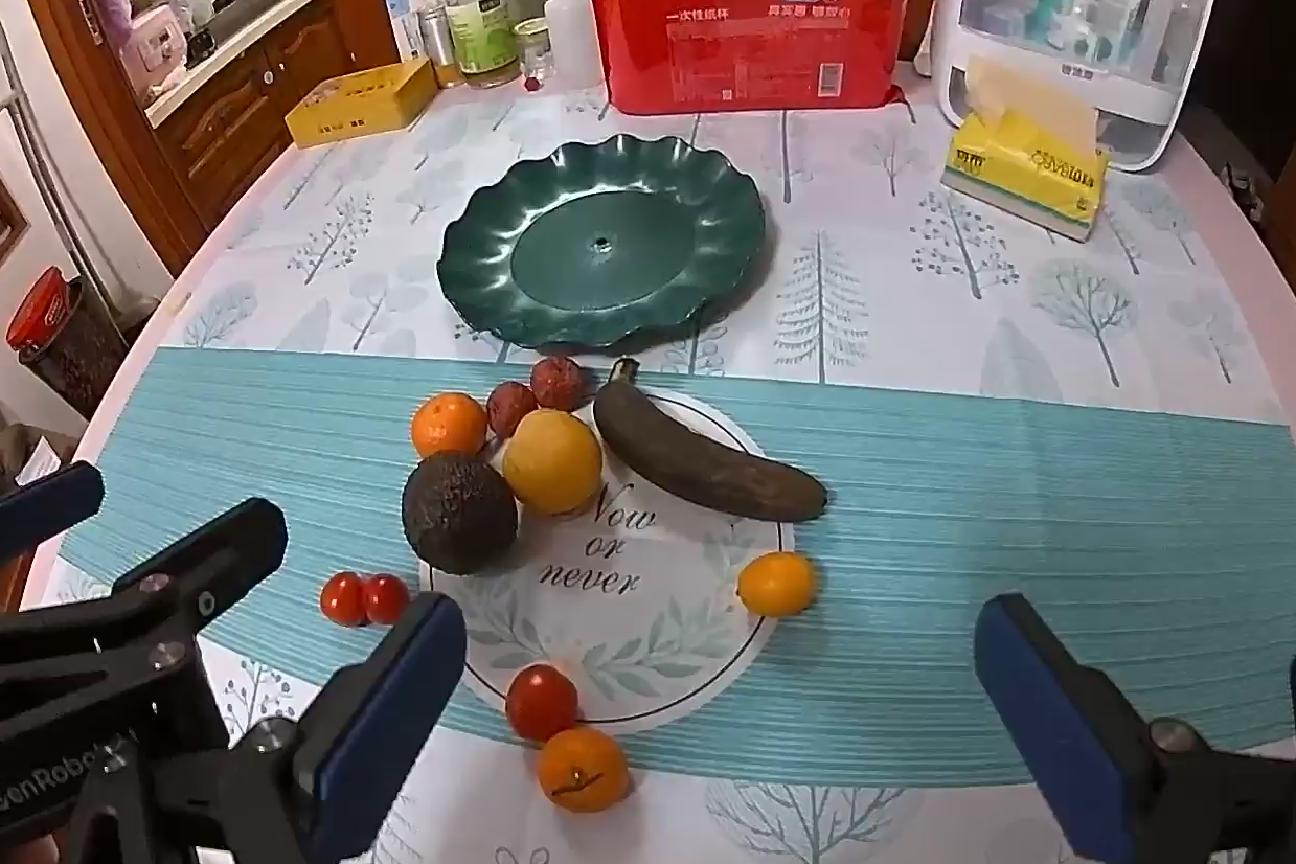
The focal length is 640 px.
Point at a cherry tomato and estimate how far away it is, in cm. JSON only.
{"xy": [540, 708], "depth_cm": 25.7}
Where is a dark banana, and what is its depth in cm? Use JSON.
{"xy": [731, 481], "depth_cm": 31.7}
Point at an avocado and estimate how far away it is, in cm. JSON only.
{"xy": [458, 505], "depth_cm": 28.6}
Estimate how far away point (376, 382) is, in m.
0.399
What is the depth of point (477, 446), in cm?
34.6
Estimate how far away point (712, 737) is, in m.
0.271
